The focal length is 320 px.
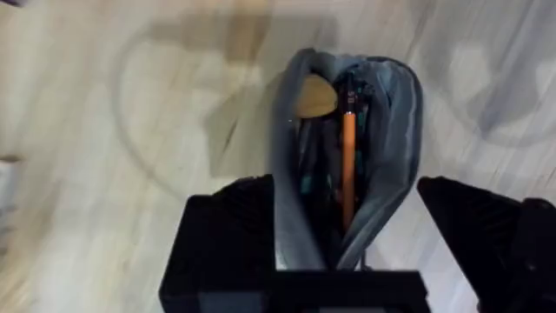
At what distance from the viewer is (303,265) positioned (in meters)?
0.259

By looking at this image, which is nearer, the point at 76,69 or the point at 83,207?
the point at 76,69

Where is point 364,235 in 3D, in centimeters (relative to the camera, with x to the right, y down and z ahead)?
(6.8, 5.7, 24.1)

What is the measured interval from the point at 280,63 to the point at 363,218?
0.519 feet

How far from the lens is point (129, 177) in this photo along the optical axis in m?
0.309

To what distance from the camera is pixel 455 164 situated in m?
0.330

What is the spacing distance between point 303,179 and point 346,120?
0.211ft

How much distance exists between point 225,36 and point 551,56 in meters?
0.320

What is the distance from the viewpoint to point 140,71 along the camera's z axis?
0.946ft

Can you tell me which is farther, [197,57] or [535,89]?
[535,89]

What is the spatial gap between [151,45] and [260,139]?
0.129 m

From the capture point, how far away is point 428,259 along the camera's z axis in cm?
35.1

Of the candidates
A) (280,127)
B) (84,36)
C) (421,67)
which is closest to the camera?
(280,127)

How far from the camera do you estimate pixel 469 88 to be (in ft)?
1.031

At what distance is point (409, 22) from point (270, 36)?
0.431ft

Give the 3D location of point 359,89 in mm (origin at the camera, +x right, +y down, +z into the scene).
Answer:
(70, -58, 264)

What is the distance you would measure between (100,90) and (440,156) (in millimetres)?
339

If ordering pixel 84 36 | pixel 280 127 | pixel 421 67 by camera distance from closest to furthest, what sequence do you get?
pixel 280 127 < pixel 84 36 < pixel 421 67

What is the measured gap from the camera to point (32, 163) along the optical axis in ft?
0.984

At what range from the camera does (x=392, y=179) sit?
234mm

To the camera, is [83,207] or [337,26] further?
[83,207]

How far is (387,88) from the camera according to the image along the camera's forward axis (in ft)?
0.838

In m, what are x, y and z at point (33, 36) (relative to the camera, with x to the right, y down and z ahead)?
(-0.211, -0.108, 0.275)
